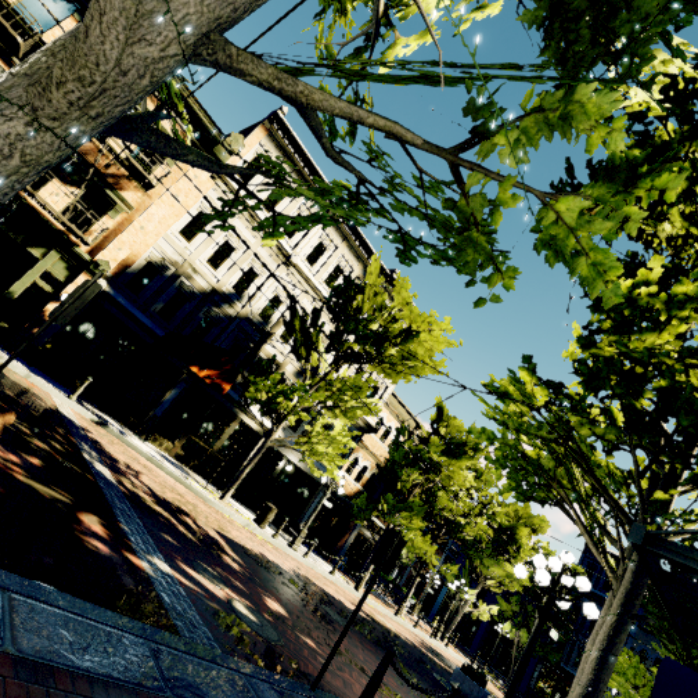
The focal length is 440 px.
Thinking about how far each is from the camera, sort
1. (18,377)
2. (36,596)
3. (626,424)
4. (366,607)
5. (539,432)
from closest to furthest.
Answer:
(36,596) < (626,424) < (539,432) < (18,377) < (366,607)

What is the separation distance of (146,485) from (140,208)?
10.7 meters

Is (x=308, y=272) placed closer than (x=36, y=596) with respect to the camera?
No

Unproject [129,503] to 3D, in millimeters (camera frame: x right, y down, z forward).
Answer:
(-4011, 2796, 8171)

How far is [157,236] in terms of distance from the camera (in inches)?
676

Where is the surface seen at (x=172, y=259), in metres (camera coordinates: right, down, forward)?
(-7.15, -3.65, 17.68)

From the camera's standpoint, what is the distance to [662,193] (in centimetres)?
1038

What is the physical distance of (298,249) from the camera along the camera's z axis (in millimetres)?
21408

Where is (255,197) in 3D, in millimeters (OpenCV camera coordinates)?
(-670, -1090, 3111)

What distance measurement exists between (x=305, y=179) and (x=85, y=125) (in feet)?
68.4

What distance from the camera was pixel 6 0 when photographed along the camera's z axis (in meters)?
12.5

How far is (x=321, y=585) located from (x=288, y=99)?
16.9 metres

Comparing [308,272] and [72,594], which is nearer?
[72,594]

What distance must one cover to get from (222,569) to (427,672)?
9.47 meters

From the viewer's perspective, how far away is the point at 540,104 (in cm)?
205

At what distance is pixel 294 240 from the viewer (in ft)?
70.2

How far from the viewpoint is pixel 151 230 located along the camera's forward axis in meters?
16.5

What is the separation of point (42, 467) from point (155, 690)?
4622mm

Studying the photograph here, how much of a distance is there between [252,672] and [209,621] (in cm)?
123

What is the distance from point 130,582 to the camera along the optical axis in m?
5.07

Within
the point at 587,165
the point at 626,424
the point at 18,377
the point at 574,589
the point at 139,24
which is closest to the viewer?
the point at 139,24

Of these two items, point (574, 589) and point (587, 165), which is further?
point (574, 589)

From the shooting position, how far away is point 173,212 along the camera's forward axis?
17.4 metres
